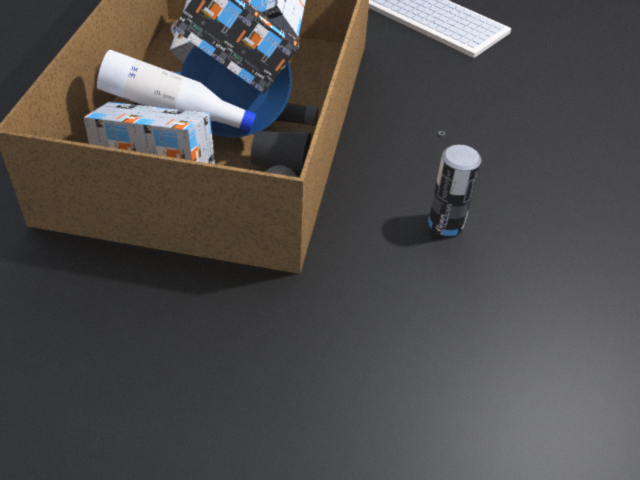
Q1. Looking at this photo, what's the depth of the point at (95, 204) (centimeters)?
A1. 98.1 cm.

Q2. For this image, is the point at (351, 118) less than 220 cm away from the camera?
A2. Yes.

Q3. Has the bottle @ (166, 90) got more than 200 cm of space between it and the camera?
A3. No.

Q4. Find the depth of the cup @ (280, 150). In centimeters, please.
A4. 108.6 cm.

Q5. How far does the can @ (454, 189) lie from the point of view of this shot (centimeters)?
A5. 99.3 cm.

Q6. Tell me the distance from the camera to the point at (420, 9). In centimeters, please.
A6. 148.6 cm.

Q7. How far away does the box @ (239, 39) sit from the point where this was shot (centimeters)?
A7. 106.8 cm.

